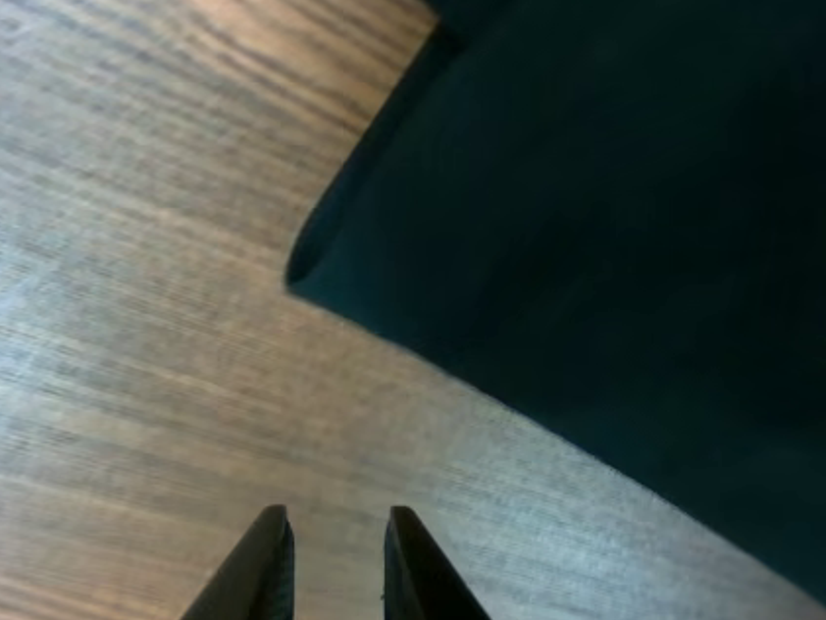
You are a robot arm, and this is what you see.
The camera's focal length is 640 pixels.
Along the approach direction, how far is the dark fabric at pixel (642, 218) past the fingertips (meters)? Something like 0.036 meters.
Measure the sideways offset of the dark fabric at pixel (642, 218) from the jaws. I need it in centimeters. From here, 5.3 centimeters right.
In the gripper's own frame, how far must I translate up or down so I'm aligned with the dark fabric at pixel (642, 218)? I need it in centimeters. The gripper should go 3.8 centimeters up.
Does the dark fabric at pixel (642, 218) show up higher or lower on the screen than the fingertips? The dark fabric at pixel (642, 218) is higher in the photo.
